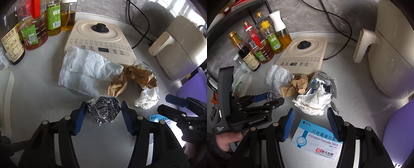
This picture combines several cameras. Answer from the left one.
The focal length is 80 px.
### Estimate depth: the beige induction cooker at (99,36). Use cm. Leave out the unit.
18.5

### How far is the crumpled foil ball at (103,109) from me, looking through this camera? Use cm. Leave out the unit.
9.6

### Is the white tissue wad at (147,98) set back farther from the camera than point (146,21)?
no

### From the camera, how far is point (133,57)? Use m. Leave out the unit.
0.178

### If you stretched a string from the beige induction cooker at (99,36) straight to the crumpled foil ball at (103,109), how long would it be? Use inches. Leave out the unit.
7.2

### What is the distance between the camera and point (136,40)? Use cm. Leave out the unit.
29.9

